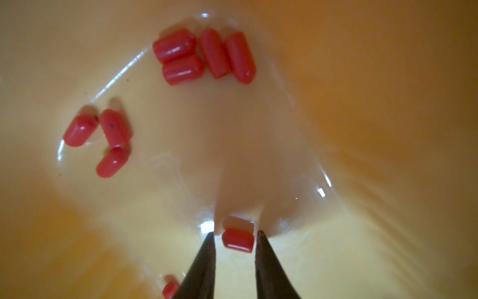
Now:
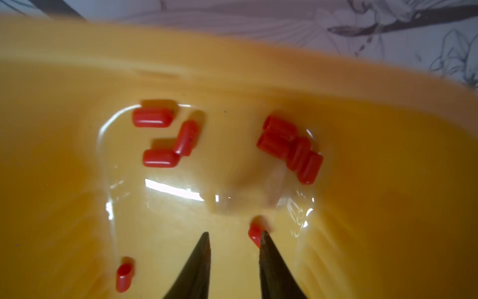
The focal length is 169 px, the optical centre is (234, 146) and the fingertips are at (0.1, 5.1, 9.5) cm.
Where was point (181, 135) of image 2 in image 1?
[104, 126]
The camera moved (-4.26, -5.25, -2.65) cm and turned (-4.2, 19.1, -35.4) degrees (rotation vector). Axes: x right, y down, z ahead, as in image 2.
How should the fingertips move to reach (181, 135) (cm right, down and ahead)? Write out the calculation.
Same point in image 1: (104, 126)
Lens distortion: small
With the camera's turn undone = (104, 126) rotated by (4.2, -19.1, 35.4) degrees = (39, -22)
Disparity in y = -22 - 135 = -157 px
Pixels from centre = -22 - 146 = -168 px
Depth = (focal length · move down - pixels from centre · move ahead) / disparity = (169 · (-5.25) - (-168) · (-2.65)) / (-157) = (-887.25 - 445.2) / (-157) = -1332.45 / (-157) = 8.5 cm
Right of the camera = (x - centre x) · depth / focal length = (181 - 234) · 8.5 / 169 = -2.7 cm
Down from the camera = (y - centre y) · depth / focal length = (135 - 146) · 8.5 / 169 = -0.6 cm
Offset = (right, down, depth) - fingertips = (-2.7, -0.6, 8.5) - (0.1, 5.1, 9.5) = (-2.8, -5.7, -1.0) cm
If I closed now, would that point be between the fingertips? no
